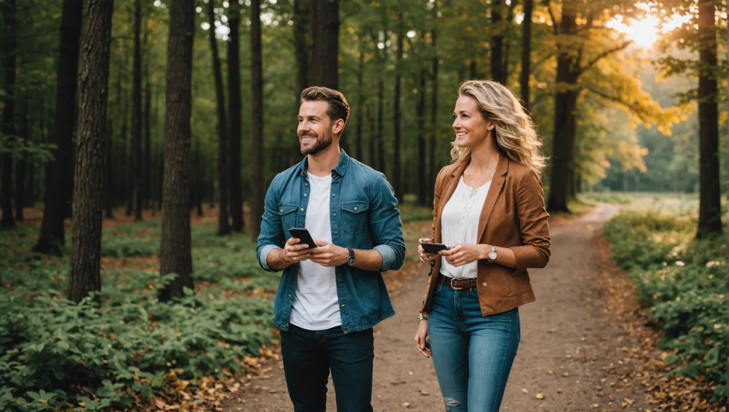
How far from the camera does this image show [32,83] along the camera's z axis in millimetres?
16172

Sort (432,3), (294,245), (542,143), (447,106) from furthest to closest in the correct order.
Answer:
1. (447,106)
2. (432,3)
3. (542,143)
4. (294,245)

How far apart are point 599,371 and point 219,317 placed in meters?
4.67

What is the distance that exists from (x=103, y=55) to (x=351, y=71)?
19141mm

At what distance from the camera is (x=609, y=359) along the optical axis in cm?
701

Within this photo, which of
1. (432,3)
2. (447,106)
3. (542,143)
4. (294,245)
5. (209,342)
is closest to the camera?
(294,245)

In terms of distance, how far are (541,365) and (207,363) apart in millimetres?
3952

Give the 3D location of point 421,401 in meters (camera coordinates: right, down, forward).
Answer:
(0.59, 2.02, 5.83)

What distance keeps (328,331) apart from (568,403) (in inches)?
148

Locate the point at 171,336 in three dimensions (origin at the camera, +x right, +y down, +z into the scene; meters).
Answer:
(-2.10, 1.42, 6.14)

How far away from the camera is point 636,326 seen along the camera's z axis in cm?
835

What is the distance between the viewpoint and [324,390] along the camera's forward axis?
126 inches

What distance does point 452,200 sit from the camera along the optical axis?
315 centimetres

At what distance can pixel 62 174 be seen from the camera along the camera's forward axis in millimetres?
13250

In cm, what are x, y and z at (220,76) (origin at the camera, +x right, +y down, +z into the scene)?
(-498, -448, 1953)

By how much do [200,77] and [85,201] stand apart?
24.1 meters

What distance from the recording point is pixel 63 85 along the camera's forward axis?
12.7 metres

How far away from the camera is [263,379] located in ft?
21.1

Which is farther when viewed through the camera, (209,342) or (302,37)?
(302,37)

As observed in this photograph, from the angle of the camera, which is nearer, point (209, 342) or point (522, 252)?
point (522, 252)

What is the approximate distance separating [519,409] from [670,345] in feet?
7.38

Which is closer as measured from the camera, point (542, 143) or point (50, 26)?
point (542, 143)

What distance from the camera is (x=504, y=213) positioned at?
2951 millimetres
